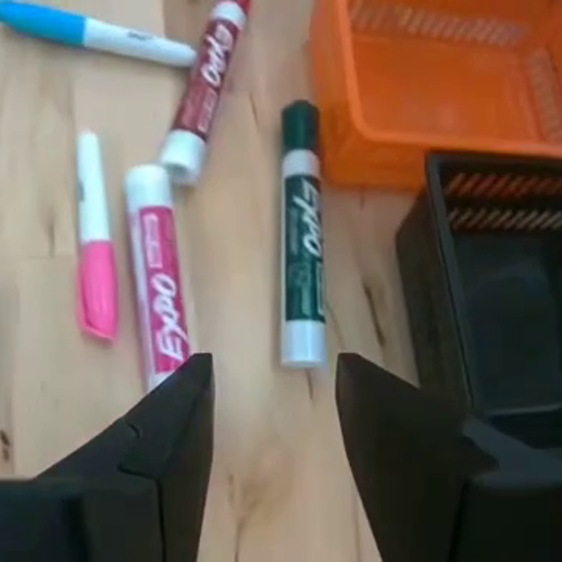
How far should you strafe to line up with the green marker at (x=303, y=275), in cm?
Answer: From here, 2.0 cm right.
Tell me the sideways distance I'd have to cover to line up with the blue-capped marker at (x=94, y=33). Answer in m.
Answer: It comes to 0.069 m left.
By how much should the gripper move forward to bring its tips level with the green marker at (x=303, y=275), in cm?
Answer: 9.5 cm ahead.
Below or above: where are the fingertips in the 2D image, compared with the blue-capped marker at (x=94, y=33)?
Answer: The fingertips appear below the blue-capped marker at (x=94, y=33) in the 2D image.
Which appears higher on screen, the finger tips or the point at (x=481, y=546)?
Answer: In the frame, the finger tips appear higher than the point at (x=481, y=546).
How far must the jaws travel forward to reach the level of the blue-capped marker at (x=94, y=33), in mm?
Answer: 151 mm along the approach axis.
